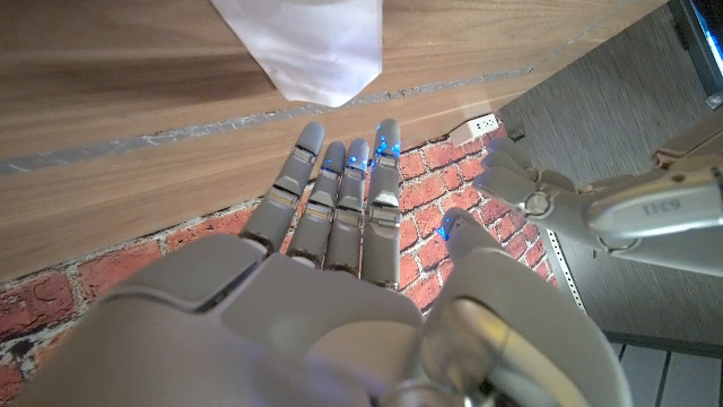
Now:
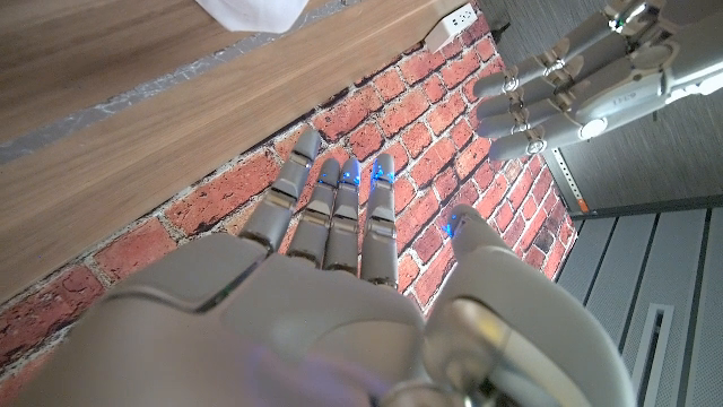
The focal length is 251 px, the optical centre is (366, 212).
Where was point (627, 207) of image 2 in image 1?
[635, 336]
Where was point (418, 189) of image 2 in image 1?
[422, 270]
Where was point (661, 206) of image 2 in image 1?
[671, 344]
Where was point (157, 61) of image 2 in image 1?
[213, 111]
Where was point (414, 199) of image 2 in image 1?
[417, 279]
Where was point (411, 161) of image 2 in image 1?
[420, 240]
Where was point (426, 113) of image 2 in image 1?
[441, 198]
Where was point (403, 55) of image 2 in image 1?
[428, 143]
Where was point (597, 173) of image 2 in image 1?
[603, 292]
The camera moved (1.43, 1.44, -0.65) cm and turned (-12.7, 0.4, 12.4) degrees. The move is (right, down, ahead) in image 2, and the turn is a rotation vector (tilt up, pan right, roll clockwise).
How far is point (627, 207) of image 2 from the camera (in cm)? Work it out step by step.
In image 1: (635, 336)
Lens distortion: small, but non-square pixels can throw off triangulation
Depth: about 164.0 cm
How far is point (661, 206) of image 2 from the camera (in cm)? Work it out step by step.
In image 1: (671, 344)
Lens distortion: small, but non-square pixels can throw off triangulation
Depth: about 152.4 cm
